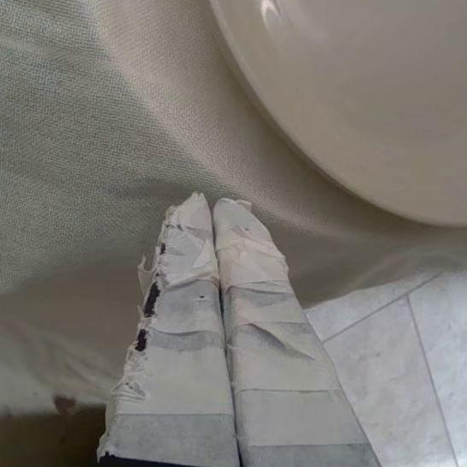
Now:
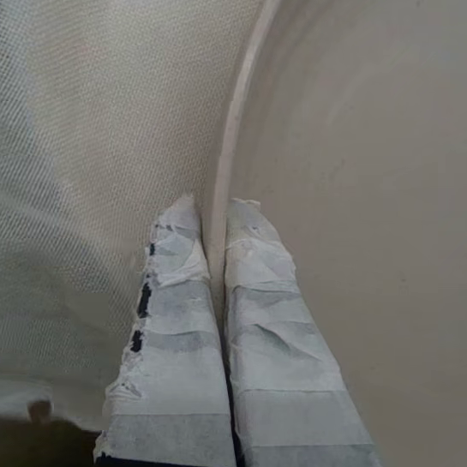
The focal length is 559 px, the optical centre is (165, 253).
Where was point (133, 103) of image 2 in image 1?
out of view
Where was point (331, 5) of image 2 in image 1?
out of view
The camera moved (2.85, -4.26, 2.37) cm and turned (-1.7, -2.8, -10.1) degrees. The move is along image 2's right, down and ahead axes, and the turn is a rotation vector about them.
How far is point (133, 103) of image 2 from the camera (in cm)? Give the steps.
Match in image 1: out of view, so can't triangulate
Depth by eye ≈ 13.1 cm
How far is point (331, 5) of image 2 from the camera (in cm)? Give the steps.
Match in image 1: out of view, so can't triangulate
Depth by eye ≈ 15.0 cm
